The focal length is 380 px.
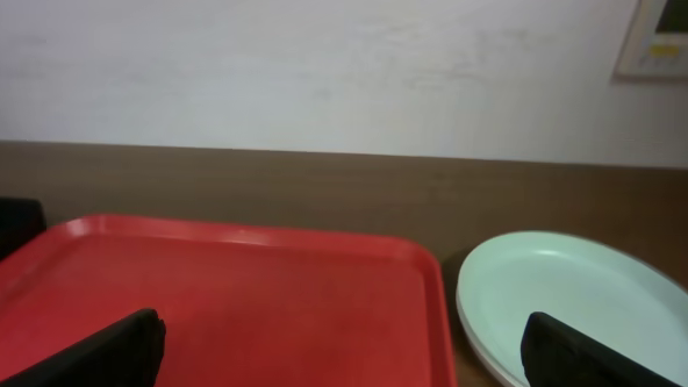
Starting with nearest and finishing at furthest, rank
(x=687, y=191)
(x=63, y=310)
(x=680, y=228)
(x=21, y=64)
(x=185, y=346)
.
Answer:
(x=185, y=346) < (x=63, y=310) < (x=680, y=228) < (x=687, y=191) < (x=21, y=64)

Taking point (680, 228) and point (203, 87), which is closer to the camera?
point (680, 228)

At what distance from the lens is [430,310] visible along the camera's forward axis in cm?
32.0

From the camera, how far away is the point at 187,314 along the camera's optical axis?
0.32 meters

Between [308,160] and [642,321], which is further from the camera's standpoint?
[308,160]

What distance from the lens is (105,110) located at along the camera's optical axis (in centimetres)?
63.3

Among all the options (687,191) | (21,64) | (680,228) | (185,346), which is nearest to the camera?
(185,346)

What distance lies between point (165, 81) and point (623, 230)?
2.211 ft

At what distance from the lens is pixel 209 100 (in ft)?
2.00

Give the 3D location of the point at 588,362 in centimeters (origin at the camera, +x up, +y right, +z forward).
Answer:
(-3.2, 4.6, 7.0)

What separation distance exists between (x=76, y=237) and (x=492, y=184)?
0.53m

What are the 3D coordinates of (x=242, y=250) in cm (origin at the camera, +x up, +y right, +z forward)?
(-6.0, -10.7, 39.6)

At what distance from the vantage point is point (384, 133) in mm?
613

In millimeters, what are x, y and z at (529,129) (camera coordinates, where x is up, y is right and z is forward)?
(100, 291, 590)

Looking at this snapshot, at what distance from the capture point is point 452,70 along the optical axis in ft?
1.82

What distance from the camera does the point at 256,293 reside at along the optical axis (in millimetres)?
341

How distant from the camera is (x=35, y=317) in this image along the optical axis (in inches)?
12.27

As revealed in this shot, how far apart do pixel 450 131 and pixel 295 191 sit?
0.879ft

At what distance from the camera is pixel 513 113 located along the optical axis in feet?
1.90

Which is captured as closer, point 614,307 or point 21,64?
point 614,307

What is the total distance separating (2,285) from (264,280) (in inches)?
9.15

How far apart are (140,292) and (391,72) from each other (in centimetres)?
43.6

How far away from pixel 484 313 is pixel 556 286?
8.4 centimetres
